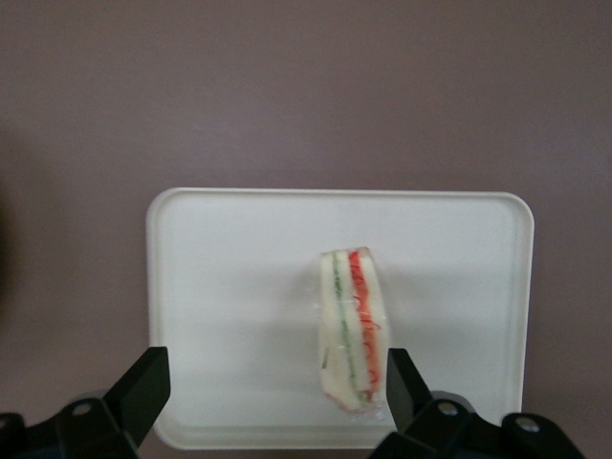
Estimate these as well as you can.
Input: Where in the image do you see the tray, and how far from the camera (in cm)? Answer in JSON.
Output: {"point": [221, 286], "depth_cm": 37.1}
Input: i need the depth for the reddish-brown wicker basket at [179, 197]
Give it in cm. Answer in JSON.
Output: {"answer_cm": null}
